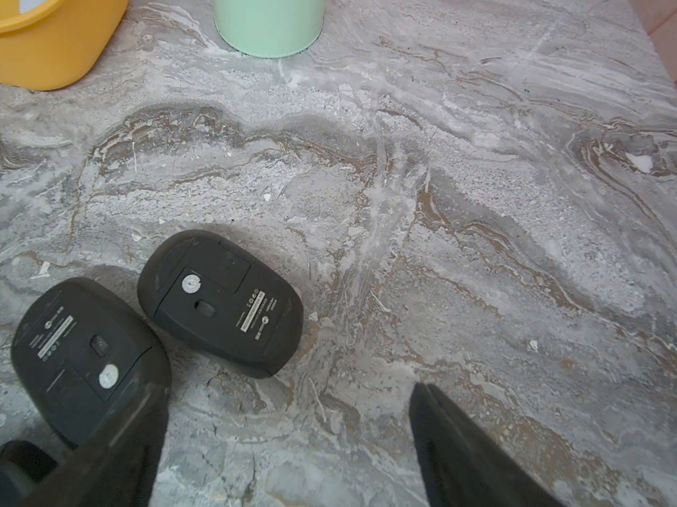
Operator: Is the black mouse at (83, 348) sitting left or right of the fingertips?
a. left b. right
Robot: a. left
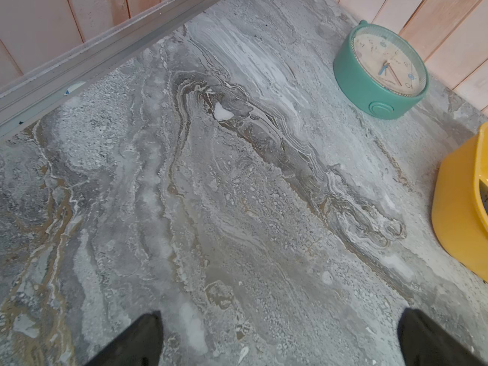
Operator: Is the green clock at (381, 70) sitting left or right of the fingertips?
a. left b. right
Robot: b. right
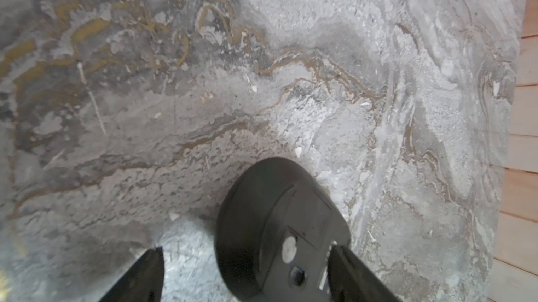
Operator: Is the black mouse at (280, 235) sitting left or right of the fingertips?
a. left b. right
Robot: b. right
